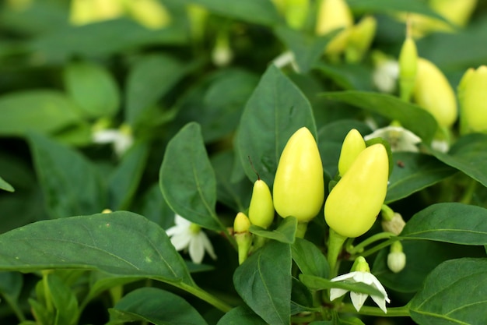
[INFO] viewer distance to the unripe green chili at (299, 178): 29.6 cm
[INFO] distance from camera to the white flower at (360, 296): 29.6 cm
[INFO] distance camera to the green leaf at (271, 124): 33.4 cm
[INFO] the cluster of peppers at (310, 192) or the surface at (384, 72) in front: the cluster of peppers at (310, 192)
[INFO] the green stem at (376, 311) z-depth: 30.5 cm
[INFO] the surface at (182, 140) z distance from camera: 32.8 cm
[INFO] estimated depth of the surface at (62, 241): 28.9 cm
[INFO] the surface at (280, 121) distance to camera: 33.4 cm
